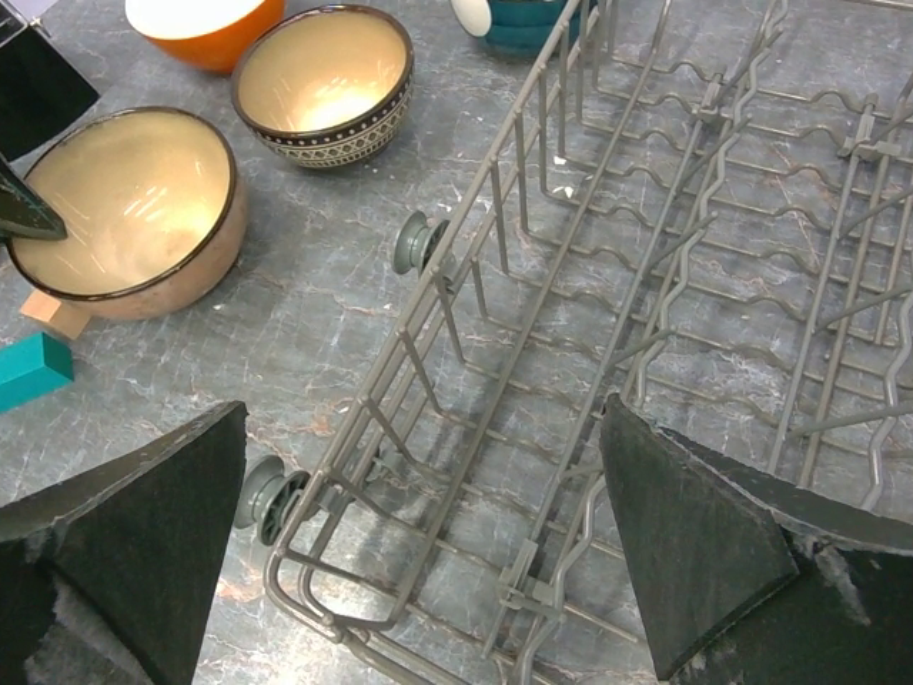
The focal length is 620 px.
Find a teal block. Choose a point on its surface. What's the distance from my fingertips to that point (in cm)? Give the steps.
Where the fingertips would meet: at (422, 414), depth ≈ 15.0 cm
Teal block: at (17, 371), depth ≈ 34.5 cm
Ahead = object depth - fingertip depth = 34.5 - 15.0 = 19.5 cm
Right of the fingertips ≈ -23.0 cm
Down from the fingertips ≈ -0.1 cm
Straight-line distance = √(ahead² + right² + down²) = √(19.5² + (-23.0)² + (-0.1)²) = 30.2 cm
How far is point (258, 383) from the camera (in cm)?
34.5
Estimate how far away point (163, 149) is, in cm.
37.4
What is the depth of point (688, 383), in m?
0.30
